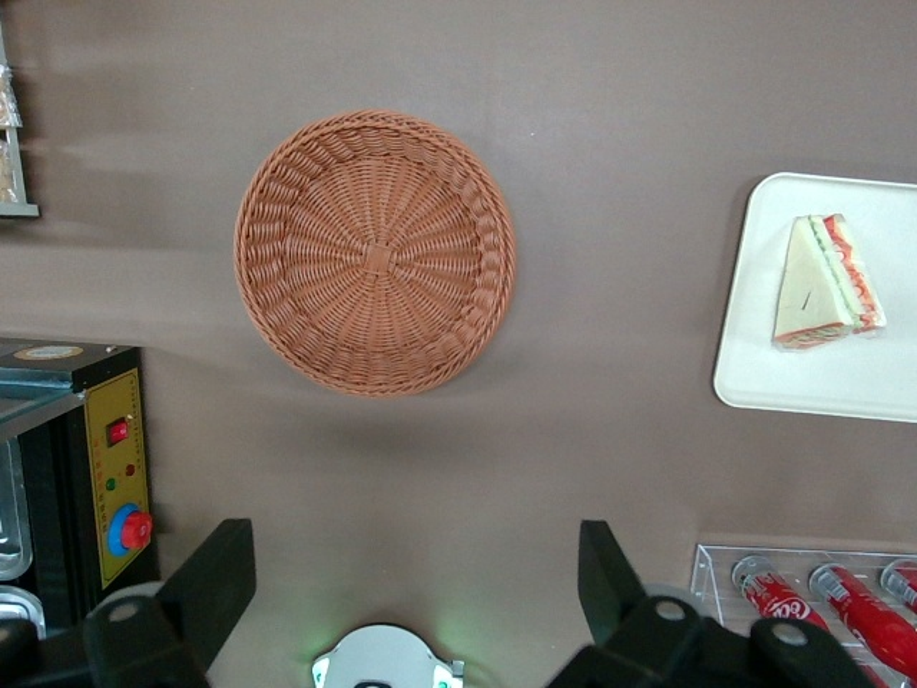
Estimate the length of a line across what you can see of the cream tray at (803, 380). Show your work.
Real size ≈ 26.8 cm
Edge pixels: (813, 413), (833, 177)
Size in the image = √((833 - 813)² + (413 - 177)²) = 237 px
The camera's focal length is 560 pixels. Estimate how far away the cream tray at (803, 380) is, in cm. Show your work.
Distance = focal length × real size / size in the image = 560 × 26.8 / 237 = 63.3 cm
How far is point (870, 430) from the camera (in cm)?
66.6
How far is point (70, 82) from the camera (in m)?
0.591
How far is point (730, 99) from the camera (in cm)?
58.4
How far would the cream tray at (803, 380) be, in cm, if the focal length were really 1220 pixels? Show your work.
Distance = focal length × real size / size in the image = 1220 × 26.8 / 237 = 138.0 cm
